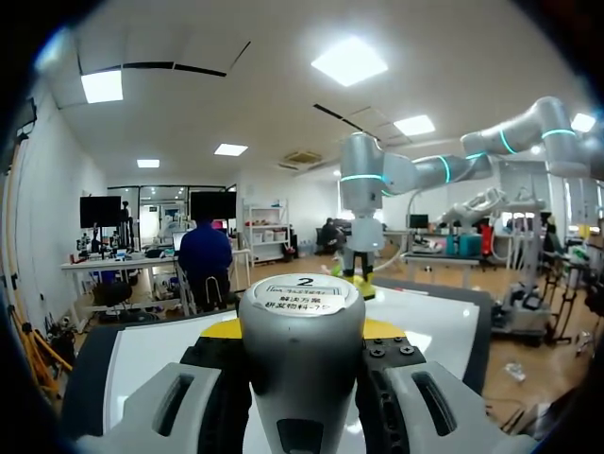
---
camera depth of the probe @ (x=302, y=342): 0.06 m
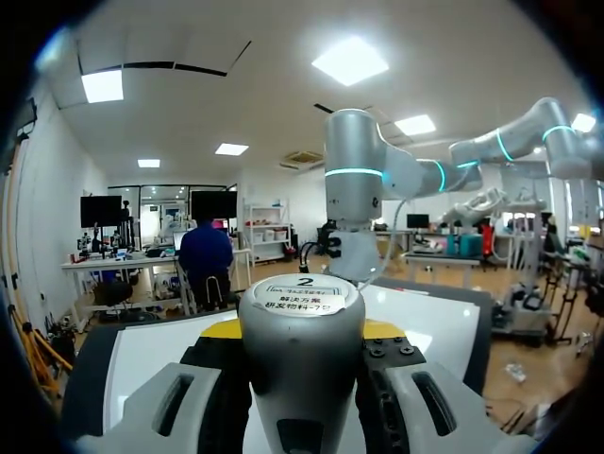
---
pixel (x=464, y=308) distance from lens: 0.44 m
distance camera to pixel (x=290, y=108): 2.39 m
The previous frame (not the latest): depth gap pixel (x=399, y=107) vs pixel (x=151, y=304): 0.48 m
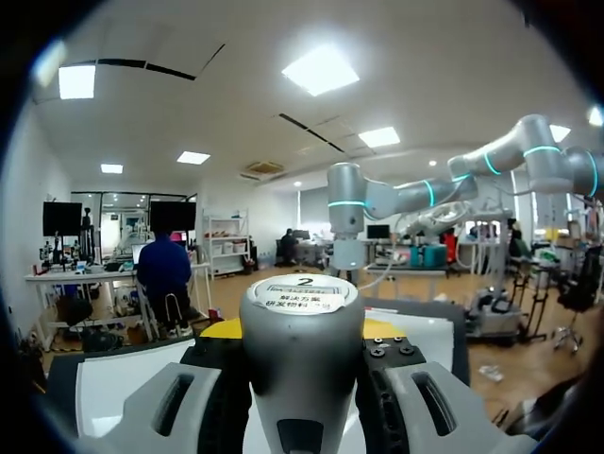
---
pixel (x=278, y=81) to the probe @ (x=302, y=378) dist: 2.34 m
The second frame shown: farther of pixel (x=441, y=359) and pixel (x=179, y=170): pixel (x=179, y=170)
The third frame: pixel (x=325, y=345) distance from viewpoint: 0.06 m
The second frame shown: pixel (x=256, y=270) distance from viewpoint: 4.34 m
